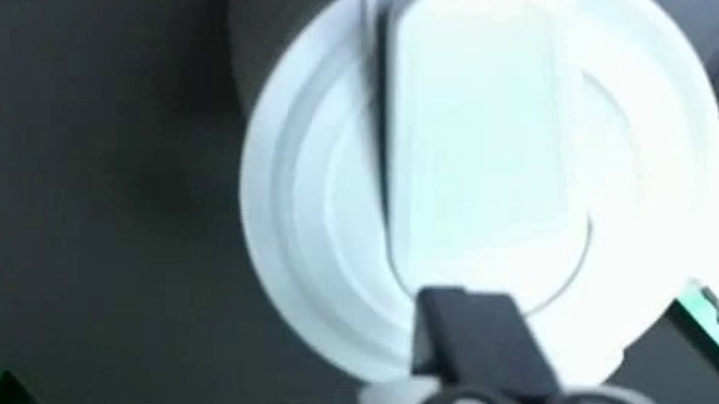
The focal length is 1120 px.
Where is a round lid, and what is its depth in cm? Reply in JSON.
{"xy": [478, 161], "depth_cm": 18.6}
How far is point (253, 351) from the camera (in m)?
0.484
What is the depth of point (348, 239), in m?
0.193
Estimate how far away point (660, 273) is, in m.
0.206
